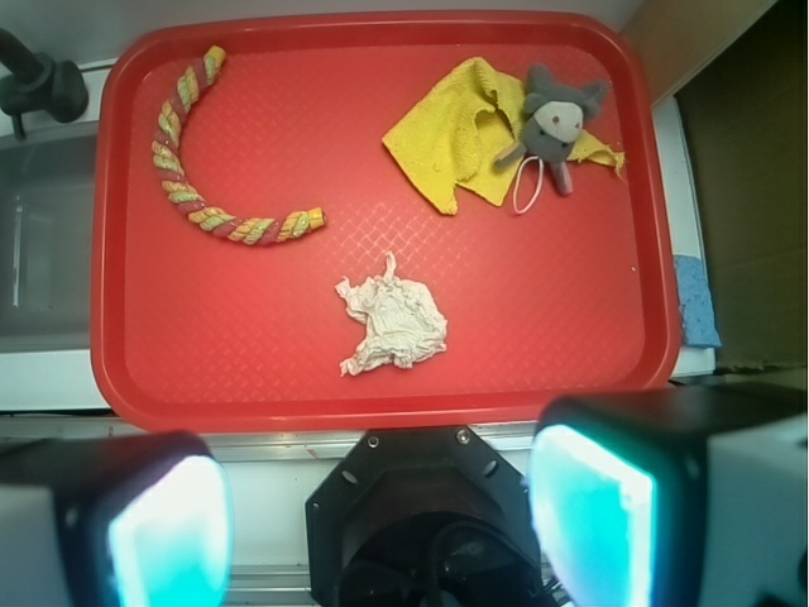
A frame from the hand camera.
(1) How wide does the hand have to open to take the yellow cloth? Answer in millimeters.
Solution: 105 millimeters.
(2) Quick one: depth of the crumpled white paper? Answer in millimeters.
Solution: 276 millimeters.
(3) Give me the depth of the yellow cloth. Answer in millimeters.
Solution: 291 millimeters.
(4) Based on this photo, what's the distance between the crumpled white paper @ (392, 324) and the yellow cloth @ (462, 139)? Answer in millimeters.
Solution: 139 millimeters.
(5) How long would a straight line from the gray animal @ (553, 127) to the red tray @ (139, 368) be? Answer in millimeters.
Solution: 331 millimeters.
(6) What's the depth of the red tray in this frame? Answer in millimeters.
Solution: 291 millimeters.
